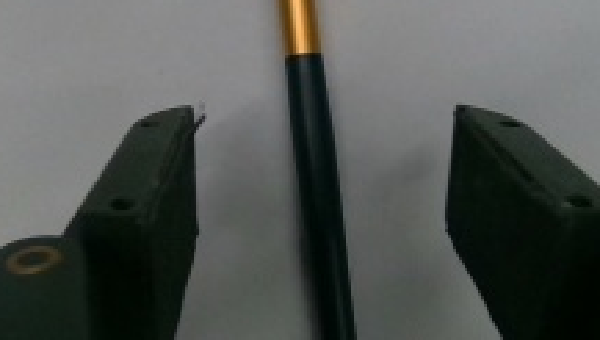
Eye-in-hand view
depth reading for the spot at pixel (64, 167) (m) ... 0.121
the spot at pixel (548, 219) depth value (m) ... 0.072
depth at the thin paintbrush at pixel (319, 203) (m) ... 0.120
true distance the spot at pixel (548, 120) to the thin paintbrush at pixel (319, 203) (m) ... 0.049
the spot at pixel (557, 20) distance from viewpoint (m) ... 0.123
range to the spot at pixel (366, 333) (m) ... 0.125
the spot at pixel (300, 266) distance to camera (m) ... 0.124
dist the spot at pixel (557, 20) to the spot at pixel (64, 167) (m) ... 0.105
